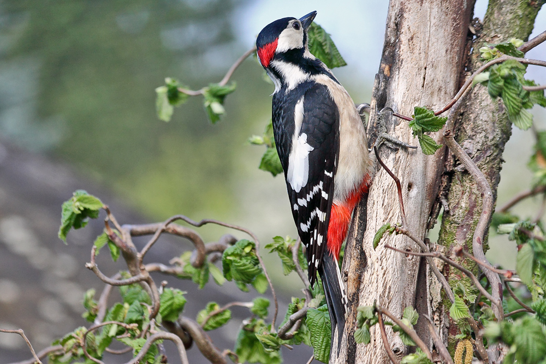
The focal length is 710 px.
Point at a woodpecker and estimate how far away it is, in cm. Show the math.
Position in the image: (316, 153)
Endpoints: (291, 19), (338, 350)
Apparent size = sqrt((338 - 291)^2 + (350 - 19)^2) = 334 px
True size: about 23.9 cm
Distance = focal length * true size / apparent size = 710 * 23.9 / 334 = 50.8 cm
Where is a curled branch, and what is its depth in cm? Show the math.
Position in the image: (225, 77)
Endpoints: (187, 94), (255, 51)
Apparent size = sqrt((255 - 187)^2 + (94 - 51)^2) = 80 px
True size: about 5.8 cm
Distance = focal length * true size / apparent size = 710 * 5.8 / 80 = 51.5 cm
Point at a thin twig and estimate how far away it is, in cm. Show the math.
Position in the image: (413, 237)
Endpoints: (374, 148), (451, 302)
Apparent size = sqrt((451 - 374)^2 + (302 - 148)^2) = 172 px
True size: about 9.2 cm
Distance = focal length * true size / apparent size = 710 * 9.2 / 172 = 38.0 cm
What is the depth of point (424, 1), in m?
0.422
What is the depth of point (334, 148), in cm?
50.3
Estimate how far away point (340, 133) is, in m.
0.503
